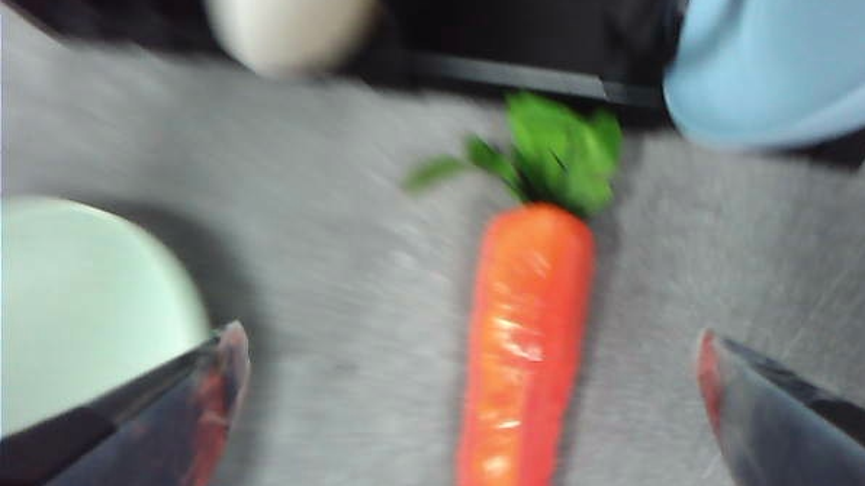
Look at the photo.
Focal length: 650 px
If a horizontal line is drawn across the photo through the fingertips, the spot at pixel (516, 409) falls below it.
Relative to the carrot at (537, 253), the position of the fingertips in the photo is lower.
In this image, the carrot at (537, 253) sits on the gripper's right.
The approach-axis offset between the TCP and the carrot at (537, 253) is 84 mm.
